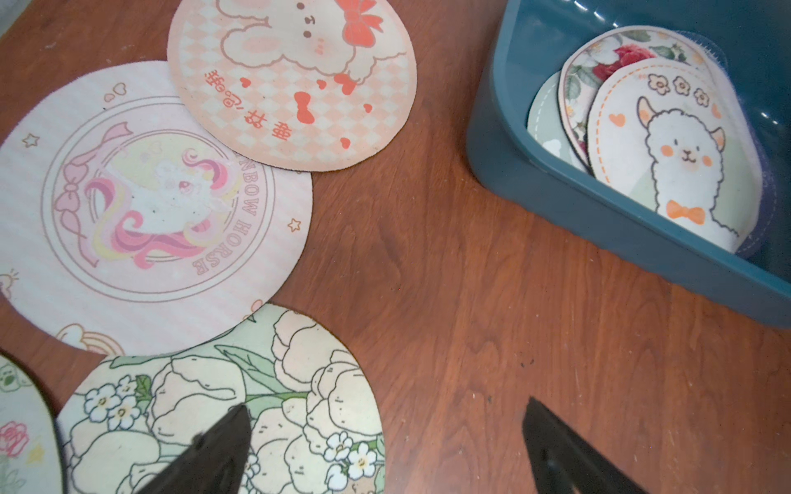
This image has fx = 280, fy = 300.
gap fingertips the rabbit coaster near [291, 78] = 0.213 meters
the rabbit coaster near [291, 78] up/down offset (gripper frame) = Up 0.104 meters
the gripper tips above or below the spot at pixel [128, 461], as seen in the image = Above
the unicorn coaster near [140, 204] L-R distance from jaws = Left 0.151 meters
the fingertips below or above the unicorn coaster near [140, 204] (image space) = Below
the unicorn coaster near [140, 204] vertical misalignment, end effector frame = Up 0.037 meters
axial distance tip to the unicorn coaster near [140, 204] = 0.100 meters
